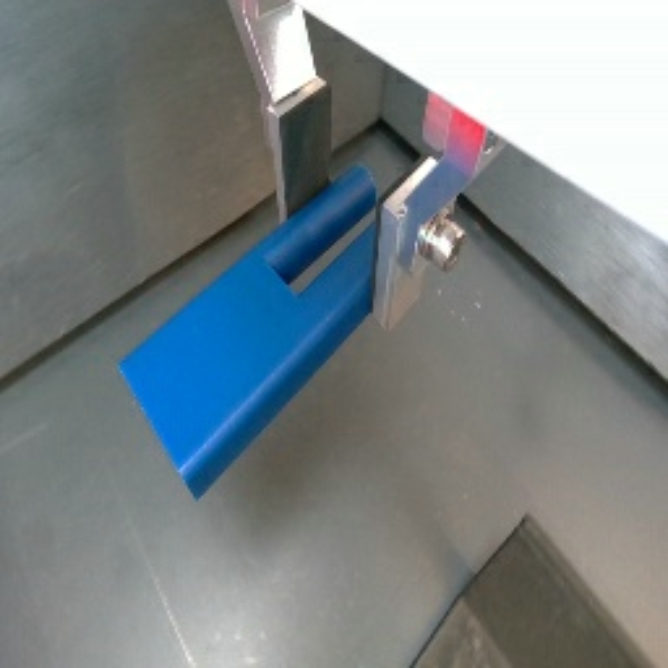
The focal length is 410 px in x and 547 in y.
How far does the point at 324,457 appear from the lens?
8.21 inches

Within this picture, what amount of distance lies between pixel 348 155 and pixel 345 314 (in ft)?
0.664

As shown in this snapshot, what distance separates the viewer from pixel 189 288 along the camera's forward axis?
0.251 meters

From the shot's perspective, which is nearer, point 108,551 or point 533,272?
point 108,551

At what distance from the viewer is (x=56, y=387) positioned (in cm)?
22.0

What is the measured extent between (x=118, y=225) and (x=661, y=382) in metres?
0.315

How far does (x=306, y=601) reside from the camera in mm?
180

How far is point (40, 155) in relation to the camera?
0.692 ft

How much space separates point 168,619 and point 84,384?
0.107 m

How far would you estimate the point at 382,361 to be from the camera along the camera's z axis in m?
0.233

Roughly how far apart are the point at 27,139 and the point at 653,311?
342mm

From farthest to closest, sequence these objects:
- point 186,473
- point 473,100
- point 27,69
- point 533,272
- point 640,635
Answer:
point 533,272 > point 27,69 > point 640,635 > point 186,473 > point 473,100

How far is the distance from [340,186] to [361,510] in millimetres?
116

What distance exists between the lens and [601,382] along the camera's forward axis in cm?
23.1

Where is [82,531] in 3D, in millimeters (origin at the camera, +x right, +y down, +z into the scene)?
(-115, 70, 190)

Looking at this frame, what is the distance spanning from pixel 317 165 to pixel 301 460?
0.113 m

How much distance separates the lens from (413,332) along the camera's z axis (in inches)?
9.51

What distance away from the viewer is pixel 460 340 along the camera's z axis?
240 millimetres

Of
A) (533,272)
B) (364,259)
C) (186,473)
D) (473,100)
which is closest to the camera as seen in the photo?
(473,100)

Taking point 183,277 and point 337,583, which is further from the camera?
point 183,277

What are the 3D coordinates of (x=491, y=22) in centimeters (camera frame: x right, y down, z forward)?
(2.6, -3.7, 6.4)

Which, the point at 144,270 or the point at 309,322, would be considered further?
the point at 144,270

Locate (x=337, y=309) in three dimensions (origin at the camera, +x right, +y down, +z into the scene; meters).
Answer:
(0.004, -0.006, 0.126)
